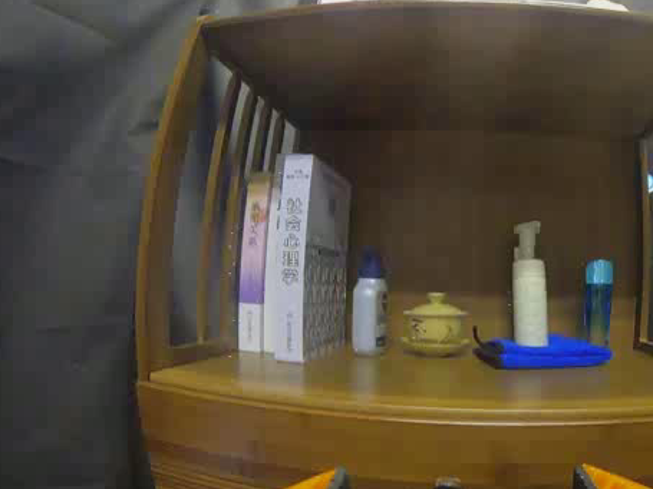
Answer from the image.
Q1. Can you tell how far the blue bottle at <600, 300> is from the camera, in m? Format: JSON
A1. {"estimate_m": 0.508}

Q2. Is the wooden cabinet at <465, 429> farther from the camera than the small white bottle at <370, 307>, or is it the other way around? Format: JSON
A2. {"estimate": "small white bottle"}

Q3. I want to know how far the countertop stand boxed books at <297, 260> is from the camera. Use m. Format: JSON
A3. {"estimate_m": 0.500}

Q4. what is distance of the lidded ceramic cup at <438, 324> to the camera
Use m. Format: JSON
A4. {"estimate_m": 0.536}

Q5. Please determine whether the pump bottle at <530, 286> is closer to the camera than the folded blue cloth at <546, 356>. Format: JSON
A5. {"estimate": false}

